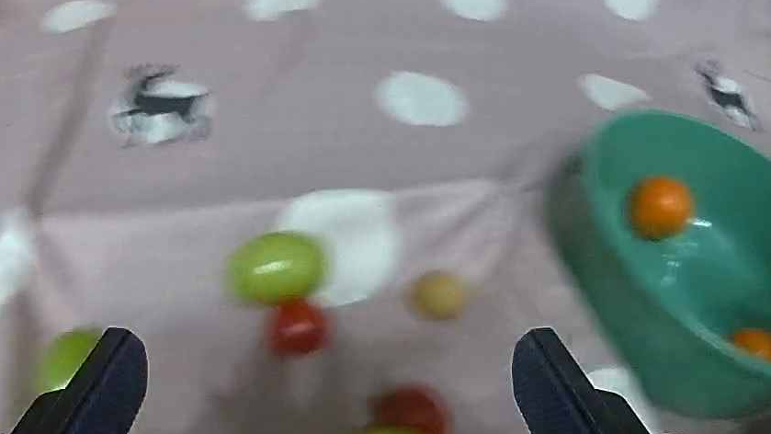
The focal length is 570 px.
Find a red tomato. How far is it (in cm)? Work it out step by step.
Position in the image: (299, 327)
Edge pixels: (267, 328), (326, 328)
Span in pixels = 326 - 267 = 59 px
Real span ≈ 2.7 cm
Distance = focal length · real span / span in pixels = 570 · 2.7 / 59 = 26.1 cm
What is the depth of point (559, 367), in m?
0.09
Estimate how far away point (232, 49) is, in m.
0.46
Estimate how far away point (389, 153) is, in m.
0.39
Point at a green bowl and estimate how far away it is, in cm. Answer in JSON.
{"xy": [758, 257], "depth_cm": 32.2}
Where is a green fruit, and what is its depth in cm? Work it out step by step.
Position in the image: (283, 266)
Edge pixels: (227, 279), (324, 257)
Span in pixels = √((324 - 227)² + (279 - 257)²) = 99 px
Real span ≈ 4.9 cm
Distance = focal length · real span / span in pixels = 570 · 4.9 / 99 = 28.2 cm
